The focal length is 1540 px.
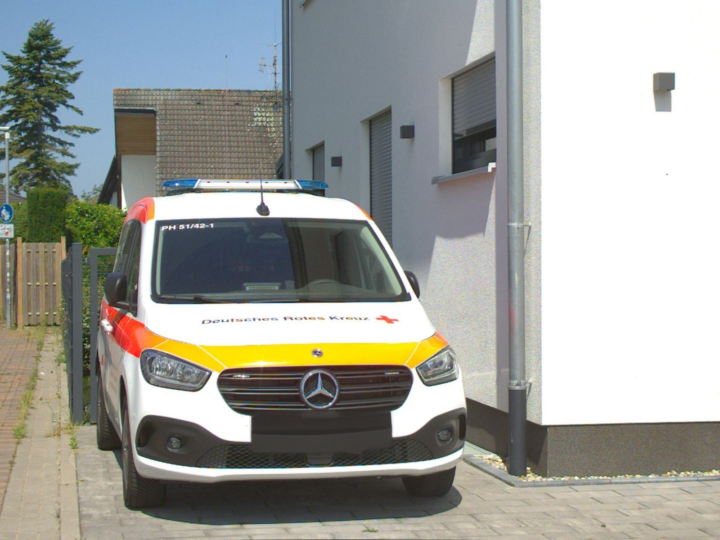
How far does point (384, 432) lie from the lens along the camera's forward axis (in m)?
7.98

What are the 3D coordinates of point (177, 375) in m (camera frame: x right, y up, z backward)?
(-0.95, -0.54, -7.96)

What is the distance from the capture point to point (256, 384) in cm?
759

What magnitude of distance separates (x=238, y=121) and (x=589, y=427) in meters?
50.8

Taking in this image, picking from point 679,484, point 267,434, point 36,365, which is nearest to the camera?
point 267,434

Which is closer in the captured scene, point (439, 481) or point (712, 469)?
point (439, 481)

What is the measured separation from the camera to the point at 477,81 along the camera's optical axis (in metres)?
11.6

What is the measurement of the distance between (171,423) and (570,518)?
2.16 meters

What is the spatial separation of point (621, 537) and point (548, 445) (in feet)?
6.22

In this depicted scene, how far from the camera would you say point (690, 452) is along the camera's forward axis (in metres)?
9.33

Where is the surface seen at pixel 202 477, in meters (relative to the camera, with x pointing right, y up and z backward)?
(-0.77, -1.01, -7.56)

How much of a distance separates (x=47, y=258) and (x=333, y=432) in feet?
88.9

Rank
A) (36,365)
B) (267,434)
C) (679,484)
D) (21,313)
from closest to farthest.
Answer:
(267,434)
(679,484)
(36,365)
(21,313)

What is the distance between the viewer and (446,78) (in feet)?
39.5

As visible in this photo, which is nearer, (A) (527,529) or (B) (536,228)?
(A) (527,529)

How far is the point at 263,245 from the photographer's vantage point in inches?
438

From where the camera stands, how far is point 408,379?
7729 mm

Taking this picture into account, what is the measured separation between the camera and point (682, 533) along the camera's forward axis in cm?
765

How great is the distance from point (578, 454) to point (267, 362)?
2.49 m

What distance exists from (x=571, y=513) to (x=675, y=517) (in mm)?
559

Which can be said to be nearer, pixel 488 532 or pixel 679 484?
pixel 488 532

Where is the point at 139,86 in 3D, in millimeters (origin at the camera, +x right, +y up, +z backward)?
(-8687, 7182, -60539)

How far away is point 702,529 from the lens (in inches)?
308
